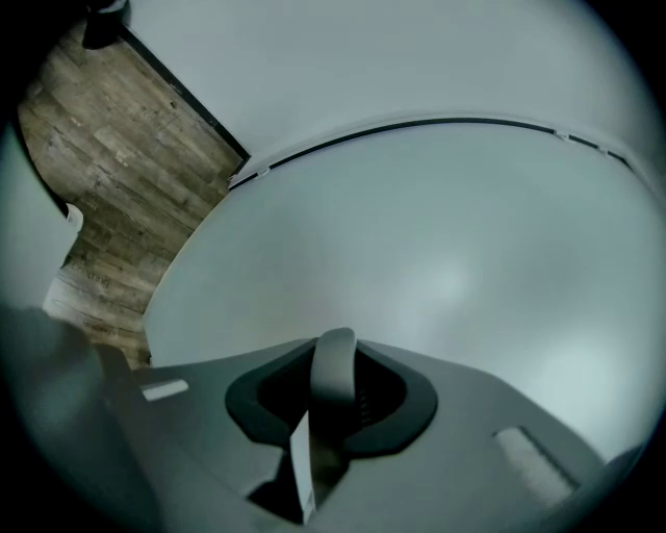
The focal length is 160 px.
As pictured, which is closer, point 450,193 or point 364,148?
point 450,193

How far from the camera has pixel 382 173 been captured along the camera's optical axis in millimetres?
419

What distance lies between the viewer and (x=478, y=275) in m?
0.215

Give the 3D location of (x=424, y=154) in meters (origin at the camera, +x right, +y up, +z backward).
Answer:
(0.287, 0.353, -0.407)

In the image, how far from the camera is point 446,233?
0.889ft

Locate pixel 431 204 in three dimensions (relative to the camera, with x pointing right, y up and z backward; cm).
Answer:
(22.0, 13.6, -31.4)

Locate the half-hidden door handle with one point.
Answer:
(334,362)

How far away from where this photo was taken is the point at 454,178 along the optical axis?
12.94 inches

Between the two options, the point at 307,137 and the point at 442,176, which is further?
the point at 307,137

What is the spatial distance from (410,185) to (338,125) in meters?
0.515

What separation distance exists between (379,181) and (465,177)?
24.2 centimetres

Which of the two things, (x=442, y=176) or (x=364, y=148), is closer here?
(x=442, y=176)

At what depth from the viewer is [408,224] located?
31.0cm

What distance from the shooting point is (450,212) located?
11.38 inches

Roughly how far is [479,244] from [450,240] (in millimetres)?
60

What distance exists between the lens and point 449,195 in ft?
1.019

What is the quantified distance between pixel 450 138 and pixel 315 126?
596 mm

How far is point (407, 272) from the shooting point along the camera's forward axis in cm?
26.4
